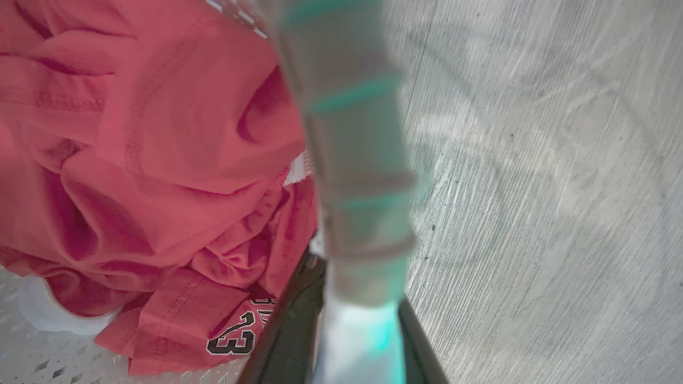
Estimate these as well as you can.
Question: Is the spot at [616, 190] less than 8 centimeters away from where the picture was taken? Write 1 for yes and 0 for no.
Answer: 0

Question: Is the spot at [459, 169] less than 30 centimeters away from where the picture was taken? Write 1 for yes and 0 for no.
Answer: 1

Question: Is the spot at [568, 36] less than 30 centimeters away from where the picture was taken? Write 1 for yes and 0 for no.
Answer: 1

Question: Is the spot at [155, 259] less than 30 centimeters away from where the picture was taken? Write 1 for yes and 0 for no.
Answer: 1

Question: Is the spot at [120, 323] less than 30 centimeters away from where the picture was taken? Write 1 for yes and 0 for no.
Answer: 1

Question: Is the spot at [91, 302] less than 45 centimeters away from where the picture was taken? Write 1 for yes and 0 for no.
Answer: 1

